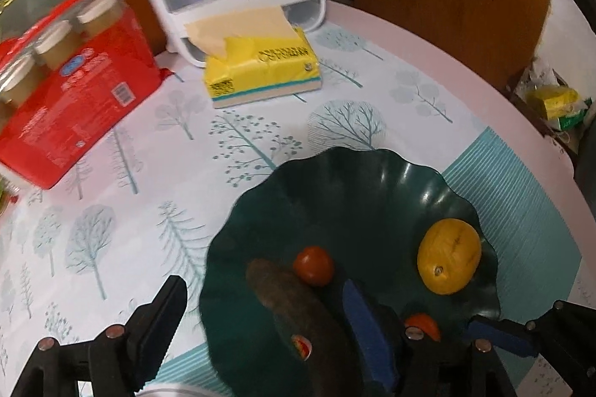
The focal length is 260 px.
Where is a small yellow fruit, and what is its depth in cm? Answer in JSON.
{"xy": [449, 250], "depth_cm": 13.6}
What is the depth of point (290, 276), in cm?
17.0
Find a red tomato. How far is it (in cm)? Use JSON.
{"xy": [313, 265], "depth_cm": 17.4}
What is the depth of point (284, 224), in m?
0.211
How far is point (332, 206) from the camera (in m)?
0.212
